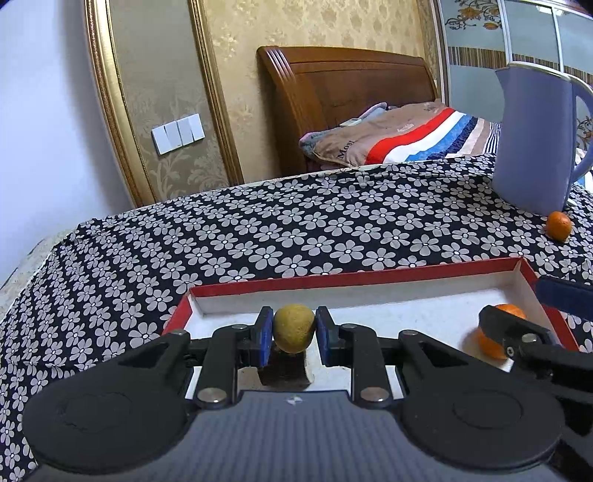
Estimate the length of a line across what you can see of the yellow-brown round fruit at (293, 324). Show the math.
Real span ≈ 2.7 cm
Opposite edges: (293, 303), (293, 353)
Span in pixels = 353 - 303 = 50 px
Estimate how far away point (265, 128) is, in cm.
108.6
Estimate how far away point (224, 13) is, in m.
0.761
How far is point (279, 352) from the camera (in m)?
0.172
